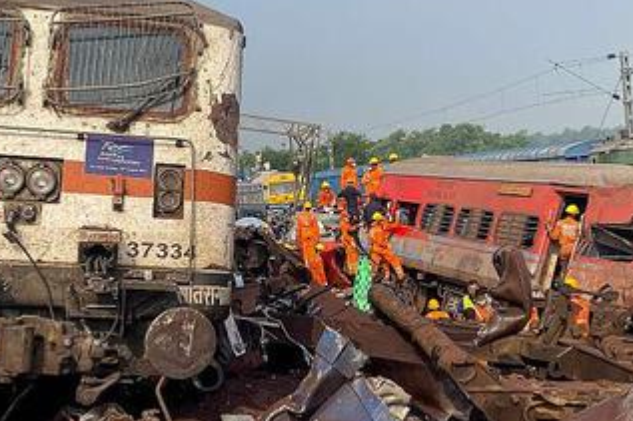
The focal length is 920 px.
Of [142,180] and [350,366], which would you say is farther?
[142,180]

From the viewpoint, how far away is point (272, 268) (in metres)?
12.3

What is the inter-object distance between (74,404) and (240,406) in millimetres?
1273

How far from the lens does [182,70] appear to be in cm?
608

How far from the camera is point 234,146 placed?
6.20m

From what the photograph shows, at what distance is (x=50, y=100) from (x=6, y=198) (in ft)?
2.24

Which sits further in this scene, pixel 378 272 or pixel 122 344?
pixel 378 272

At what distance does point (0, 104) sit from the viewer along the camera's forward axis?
5.89 m

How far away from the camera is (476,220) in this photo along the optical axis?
52.5 feet

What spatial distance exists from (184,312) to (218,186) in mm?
949

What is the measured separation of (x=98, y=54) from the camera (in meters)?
6.05

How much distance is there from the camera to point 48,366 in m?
5.58

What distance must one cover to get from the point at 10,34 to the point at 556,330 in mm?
4674

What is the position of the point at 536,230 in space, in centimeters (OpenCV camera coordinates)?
(345, 32, 1433)

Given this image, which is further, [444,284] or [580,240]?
[444,284]

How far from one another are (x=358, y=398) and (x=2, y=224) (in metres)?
2.88

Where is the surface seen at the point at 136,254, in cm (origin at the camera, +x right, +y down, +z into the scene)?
(-112, 28, 582)

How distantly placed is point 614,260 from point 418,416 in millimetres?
6587

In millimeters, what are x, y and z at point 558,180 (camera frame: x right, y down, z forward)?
(3789, -468, 14284)

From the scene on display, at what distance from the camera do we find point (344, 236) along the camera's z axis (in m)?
15.4

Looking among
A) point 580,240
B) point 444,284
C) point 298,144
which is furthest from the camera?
point 298,144

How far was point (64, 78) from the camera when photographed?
5996mm

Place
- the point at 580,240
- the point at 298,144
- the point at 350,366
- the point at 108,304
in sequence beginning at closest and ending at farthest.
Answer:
1. the point at 350,366
2. the point at 108,304
3. the point at 580,240
4. the point at 298,144
